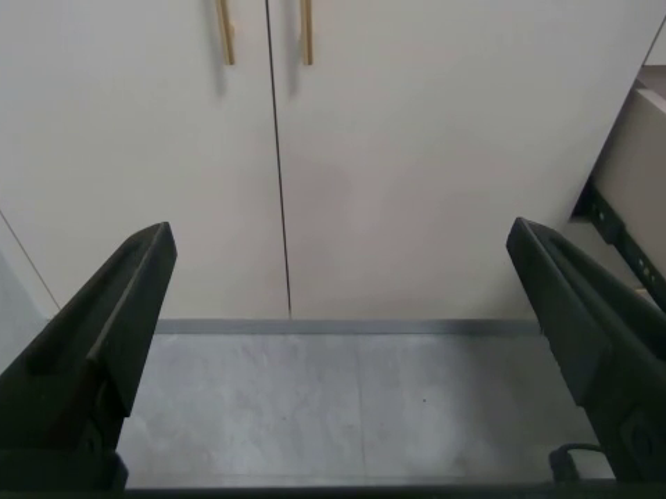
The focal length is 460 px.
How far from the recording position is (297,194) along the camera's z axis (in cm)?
60.0

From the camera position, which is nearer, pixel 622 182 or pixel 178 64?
pixel 178 64

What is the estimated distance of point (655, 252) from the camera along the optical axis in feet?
1.624

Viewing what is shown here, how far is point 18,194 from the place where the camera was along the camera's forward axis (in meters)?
0.586

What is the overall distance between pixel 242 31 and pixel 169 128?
0.146 meters

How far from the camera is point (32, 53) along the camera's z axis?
0.466 meters

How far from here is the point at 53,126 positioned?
52.1 centimetres

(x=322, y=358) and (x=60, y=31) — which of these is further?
(x=322, y=358)

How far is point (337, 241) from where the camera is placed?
2.159 ft

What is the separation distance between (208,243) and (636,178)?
1.797ft

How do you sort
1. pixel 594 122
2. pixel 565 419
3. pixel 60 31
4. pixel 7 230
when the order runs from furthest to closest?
1. pixel 565 419
2. pixel 7 230
3. pixel 594 122
4. pixel 60 31

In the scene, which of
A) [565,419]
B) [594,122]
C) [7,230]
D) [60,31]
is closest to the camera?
[60,31]

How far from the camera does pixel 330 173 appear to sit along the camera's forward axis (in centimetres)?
57.9

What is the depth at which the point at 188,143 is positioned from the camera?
1.777 ft

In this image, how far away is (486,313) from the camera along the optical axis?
2.556 feet

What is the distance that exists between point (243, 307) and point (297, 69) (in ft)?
1.347

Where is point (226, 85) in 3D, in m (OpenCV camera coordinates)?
(-0.118, -0.182, 0.496)

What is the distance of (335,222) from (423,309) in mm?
245

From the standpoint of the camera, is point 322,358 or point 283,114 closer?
point 283,114

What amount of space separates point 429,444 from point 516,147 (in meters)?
0.472

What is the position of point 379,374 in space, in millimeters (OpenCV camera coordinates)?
(82, 227, 815)

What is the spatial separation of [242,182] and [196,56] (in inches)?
6.46

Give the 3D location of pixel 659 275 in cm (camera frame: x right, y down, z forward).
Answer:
(34.4, 2.7, 48.9)
